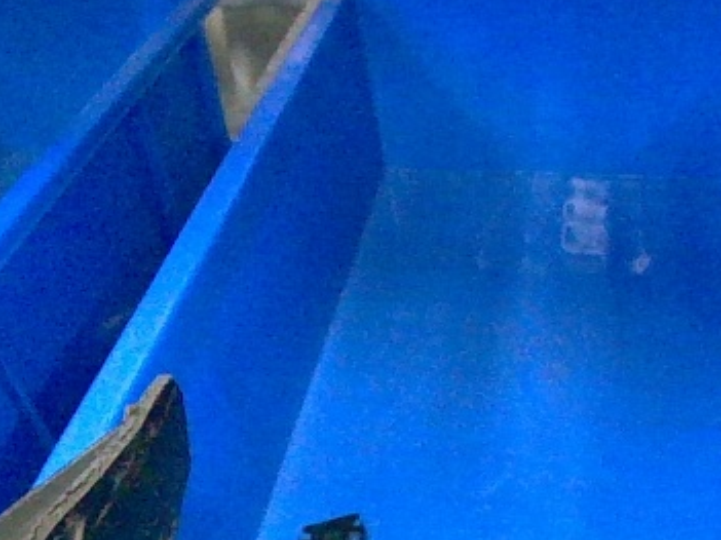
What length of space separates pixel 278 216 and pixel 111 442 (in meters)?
0.406

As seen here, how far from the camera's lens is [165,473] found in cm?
9.7

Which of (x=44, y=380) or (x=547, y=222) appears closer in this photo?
(x=44, y=380)

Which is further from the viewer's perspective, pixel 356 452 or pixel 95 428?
pixel 356 452

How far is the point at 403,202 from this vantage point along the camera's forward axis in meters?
0.688

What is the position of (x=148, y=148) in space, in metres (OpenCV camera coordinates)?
(-0.136, -0.079, 0.548)

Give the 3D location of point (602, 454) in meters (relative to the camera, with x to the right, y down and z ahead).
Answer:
(0.145, 0.110, 0.479)

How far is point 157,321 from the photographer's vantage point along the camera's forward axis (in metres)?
0.368

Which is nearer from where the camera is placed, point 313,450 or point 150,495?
point 150,495

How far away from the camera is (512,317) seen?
57.3 cm

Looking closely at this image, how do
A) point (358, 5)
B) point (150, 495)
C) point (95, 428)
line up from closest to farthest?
point (150, 495)
point (95, 428)
point (358, 5)

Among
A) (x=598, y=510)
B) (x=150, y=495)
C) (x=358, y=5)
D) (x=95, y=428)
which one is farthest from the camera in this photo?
(x=358, y=5)

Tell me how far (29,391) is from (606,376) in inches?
13.32

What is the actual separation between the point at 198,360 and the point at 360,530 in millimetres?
143

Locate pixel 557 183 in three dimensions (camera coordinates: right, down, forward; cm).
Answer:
(16.8, -7.3, 68.2)

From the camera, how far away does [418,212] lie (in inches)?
26.63

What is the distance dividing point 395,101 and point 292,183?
0.197 metres

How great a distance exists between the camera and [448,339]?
56.4 cm

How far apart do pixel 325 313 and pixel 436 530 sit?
0.179 metres

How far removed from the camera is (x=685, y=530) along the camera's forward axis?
1.430ft

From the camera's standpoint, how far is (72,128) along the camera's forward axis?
476 mm

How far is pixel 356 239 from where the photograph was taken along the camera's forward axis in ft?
2.113

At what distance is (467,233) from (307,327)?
175mm
